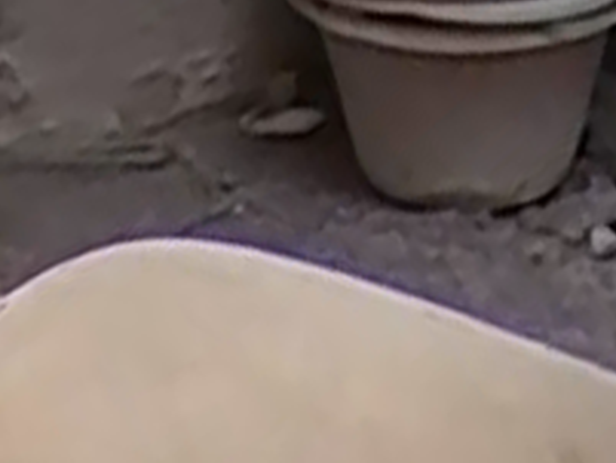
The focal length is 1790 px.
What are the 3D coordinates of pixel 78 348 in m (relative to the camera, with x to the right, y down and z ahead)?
(-0.049, 0.025, 0.380)

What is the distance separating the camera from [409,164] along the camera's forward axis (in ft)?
4.04

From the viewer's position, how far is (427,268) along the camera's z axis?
1.21 m

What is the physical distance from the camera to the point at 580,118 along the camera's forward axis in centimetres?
127.0

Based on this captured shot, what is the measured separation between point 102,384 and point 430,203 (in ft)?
2.88

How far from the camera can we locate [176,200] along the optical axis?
133.5cm

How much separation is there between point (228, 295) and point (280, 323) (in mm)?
15

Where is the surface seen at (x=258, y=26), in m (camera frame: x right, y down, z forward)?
(-0.036, -0.151, 1.317)

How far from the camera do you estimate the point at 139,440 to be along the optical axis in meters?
0.37

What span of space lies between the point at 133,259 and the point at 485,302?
0.79m

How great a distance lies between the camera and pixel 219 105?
1.34 m

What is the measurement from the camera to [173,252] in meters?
0.41

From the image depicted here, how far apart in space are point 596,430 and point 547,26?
0.76 m

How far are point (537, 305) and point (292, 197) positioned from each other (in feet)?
0.66

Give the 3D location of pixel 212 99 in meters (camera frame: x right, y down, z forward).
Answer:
(-0.071, -0.099, 1.339)

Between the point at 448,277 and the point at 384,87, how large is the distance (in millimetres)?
136

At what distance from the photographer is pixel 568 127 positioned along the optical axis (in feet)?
4.15

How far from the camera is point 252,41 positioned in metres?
1.32
